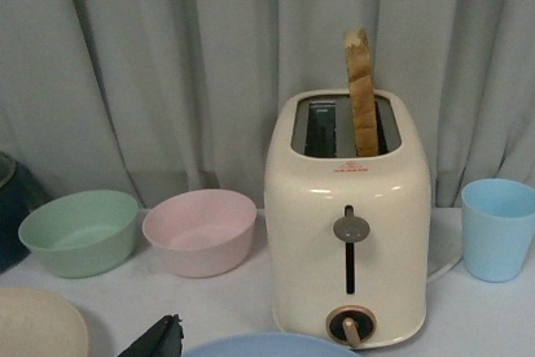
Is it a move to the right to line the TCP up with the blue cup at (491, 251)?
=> yes
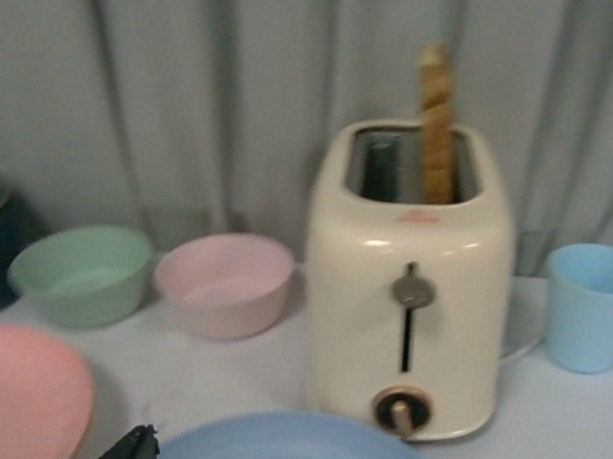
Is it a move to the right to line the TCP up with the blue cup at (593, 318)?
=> yes
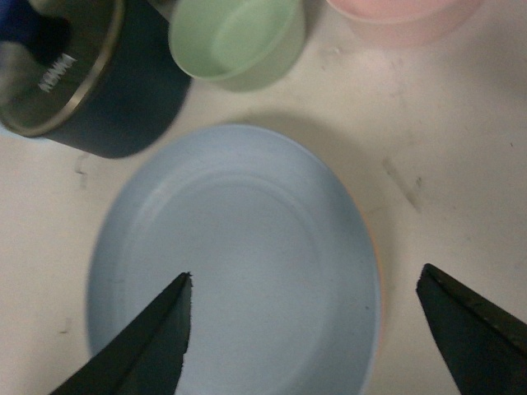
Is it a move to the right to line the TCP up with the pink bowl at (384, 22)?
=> yes
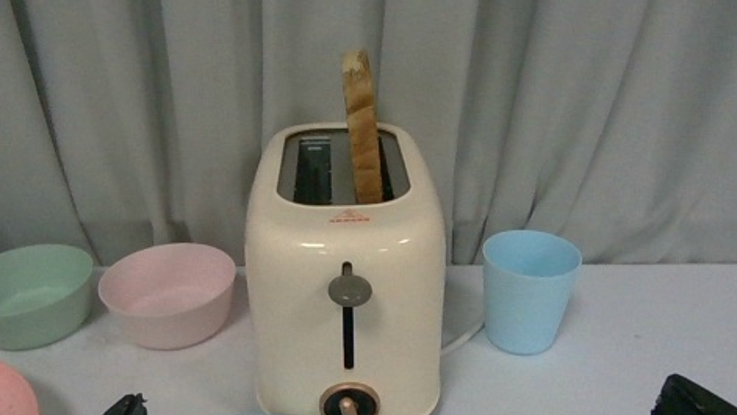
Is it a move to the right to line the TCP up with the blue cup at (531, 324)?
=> yes
